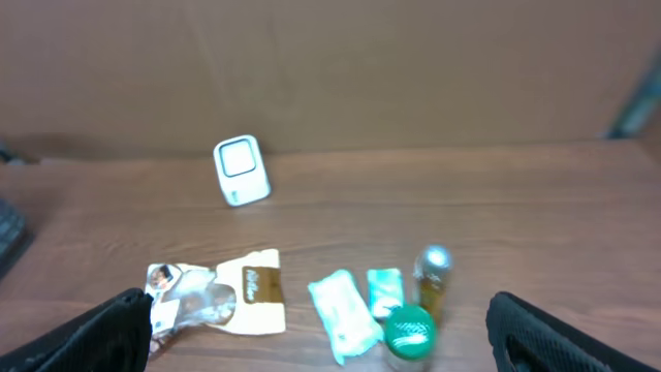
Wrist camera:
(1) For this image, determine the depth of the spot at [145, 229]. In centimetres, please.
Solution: 69.9 centimetres.
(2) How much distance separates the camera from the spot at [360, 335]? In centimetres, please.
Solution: 47.4 centimetres.
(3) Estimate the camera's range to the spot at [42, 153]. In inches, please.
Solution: 36.4 inches.
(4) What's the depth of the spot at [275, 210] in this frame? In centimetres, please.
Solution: 69.3 centimetres.
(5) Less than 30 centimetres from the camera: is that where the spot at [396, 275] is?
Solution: No.
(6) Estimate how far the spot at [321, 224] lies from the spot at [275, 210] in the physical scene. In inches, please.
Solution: 4.2 inches.
